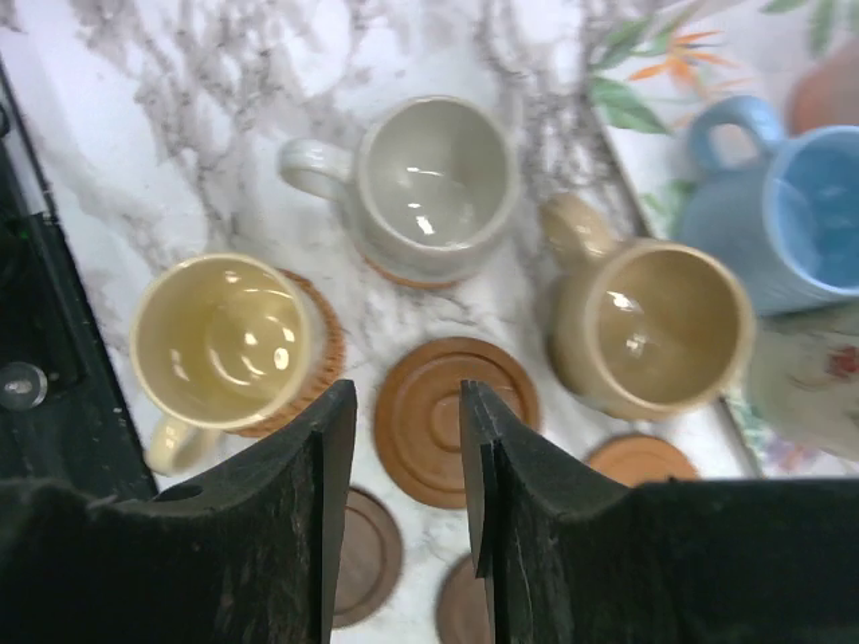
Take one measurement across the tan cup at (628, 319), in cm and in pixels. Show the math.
Physical size ≈ 9.1 cm
Endpoints: (591, 404), (663, 241)
Size in pixels = √((663 - 591)² + (404 - 241)²) = 178 px
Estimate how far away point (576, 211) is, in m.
0.276
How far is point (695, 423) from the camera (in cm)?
35.9
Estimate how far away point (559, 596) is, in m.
0.056
